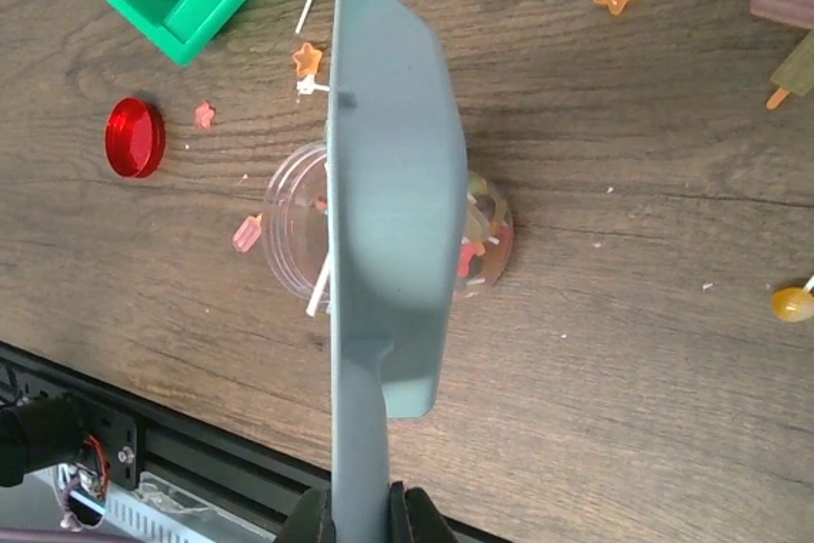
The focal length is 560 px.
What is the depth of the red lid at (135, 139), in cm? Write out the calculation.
True size ≈ 6.2 cm
Opposite edges: (135, 99), (135, 176)
Apparent size = 176 − 99 = 77 px
Depth = focal length × true size / apparent size = 560 × 6.2 / 77 = 45.1 cm
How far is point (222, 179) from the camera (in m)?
0.420
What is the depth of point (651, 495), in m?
0.274
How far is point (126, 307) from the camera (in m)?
0.499
